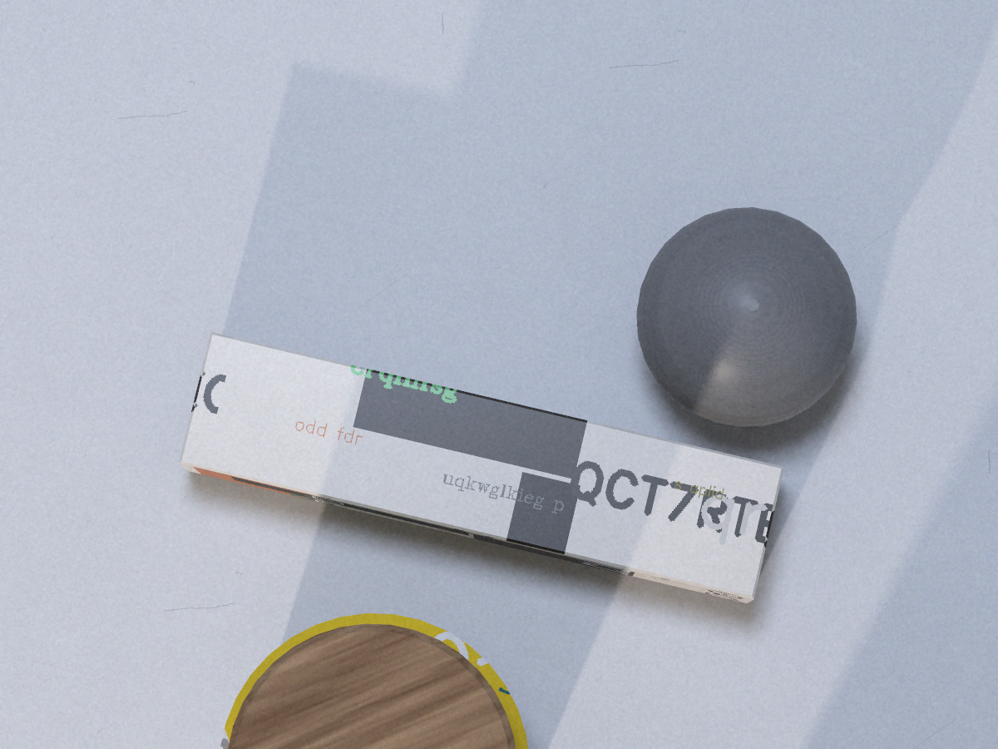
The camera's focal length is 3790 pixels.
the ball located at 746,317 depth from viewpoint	112 centimeters.
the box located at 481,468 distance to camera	114 centimeters.
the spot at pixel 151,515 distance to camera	118 centimeters.
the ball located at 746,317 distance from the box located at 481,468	9 centimeters.
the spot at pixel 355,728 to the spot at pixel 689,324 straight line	17 centimeters.
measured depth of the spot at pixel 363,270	119 centimeters.
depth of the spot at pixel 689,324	112 centimeters.
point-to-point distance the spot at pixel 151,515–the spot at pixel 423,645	17 centimeters.
